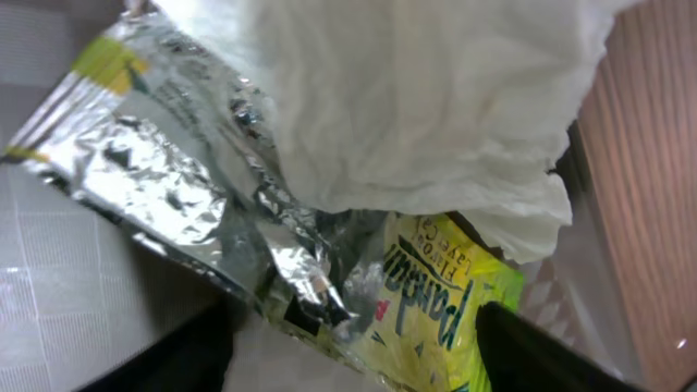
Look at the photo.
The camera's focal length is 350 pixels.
**Question:** What is the direct line distance between the point at [545, 103] and the point at [59, 203]? Report lengths in inches. Tell me briefly.
**Answer:** Straight line: 4.2 inches.

**Question:** From the camera, how far is the point at [428, 197]? Report lengths in inches. Tell me briefly.
**Answer:** Maybe 3.1 inches.

**Question:** need distance the point at [251, 157] to the point at [246, 227]
Report lengths in inches. Tell me briefly.
**Answer:** approx 0.5 inches

**Question:** Pick the nearer of the point at [278, 72] and the point at [107, 273]. Tell me briefly.
**Answer:** The point at [278, 72] is in front.

**Question:** What's the spatial distance between the point at [428, 197] and the point at [278, 72]? Report lengths in inches. Tell me briefly.
**Answer:** Straight line: 1.6 inches.

